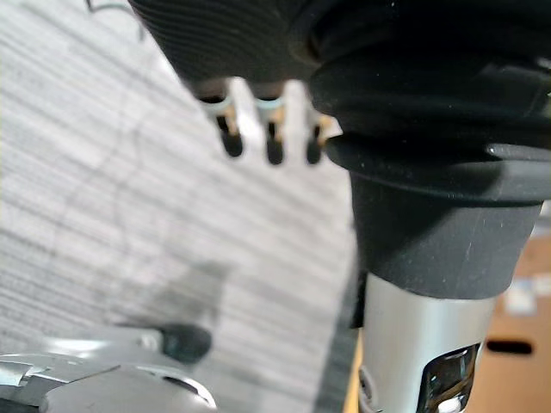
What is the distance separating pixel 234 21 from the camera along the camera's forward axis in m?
0.067

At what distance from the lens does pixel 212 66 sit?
0.296 feet

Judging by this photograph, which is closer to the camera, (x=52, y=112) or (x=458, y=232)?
(x=458, y=232)

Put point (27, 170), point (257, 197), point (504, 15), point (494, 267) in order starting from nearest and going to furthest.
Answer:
point (504, 15) → point (494, 267) → point (27, 170) → point (257, 197)

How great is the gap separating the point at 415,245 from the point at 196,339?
0.545m

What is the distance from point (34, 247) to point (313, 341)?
58.8 cm

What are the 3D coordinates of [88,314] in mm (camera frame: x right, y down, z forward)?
(-336, 171, 446)

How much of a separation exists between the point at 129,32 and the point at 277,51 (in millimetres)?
776

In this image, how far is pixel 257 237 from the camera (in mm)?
636

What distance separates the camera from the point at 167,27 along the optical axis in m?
0.073

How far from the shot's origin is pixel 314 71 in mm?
76

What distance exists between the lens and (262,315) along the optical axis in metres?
0.589

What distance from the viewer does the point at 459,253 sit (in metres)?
0.065

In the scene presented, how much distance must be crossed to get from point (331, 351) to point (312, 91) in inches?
27.25

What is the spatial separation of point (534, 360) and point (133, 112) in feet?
2.874

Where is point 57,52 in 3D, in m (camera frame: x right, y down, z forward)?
(-0.477, -0.340, 0.538)

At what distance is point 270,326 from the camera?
0.592 m

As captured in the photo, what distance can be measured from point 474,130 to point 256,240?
59.3 cm

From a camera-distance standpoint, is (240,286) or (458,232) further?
(240,286)

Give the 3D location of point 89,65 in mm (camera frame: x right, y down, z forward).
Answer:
(-423, -325, 563)

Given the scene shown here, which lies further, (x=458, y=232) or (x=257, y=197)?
(x=257, y=197)

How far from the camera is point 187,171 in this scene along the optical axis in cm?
59.8

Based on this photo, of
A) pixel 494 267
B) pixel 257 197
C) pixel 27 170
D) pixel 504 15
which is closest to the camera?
pixel 504 15
